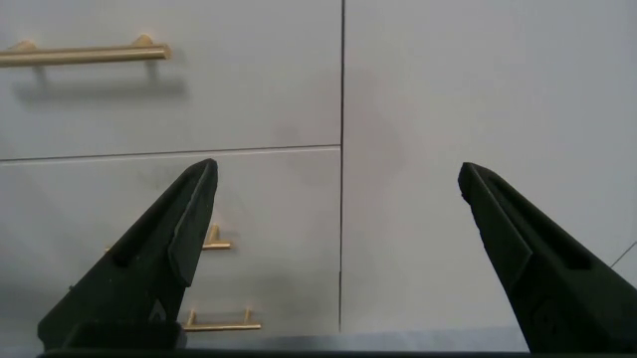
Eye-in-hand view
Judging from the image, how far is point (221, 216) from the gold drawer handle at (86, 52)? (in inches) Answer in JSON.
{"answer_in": 8}
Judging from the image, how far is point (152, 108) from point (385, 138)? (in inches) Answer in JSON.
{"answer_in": 8}
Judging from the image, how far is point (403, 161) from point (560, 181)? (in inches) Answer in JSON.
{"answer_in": 7}
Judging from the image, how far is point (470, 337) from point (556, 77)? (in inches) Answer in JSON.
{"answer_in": 24}
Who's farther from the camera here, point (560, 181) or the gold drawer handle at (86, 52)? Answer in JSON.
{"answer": "point (560, 181)"}
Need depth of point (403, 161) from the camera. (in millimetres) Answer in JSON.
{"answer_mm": 302}
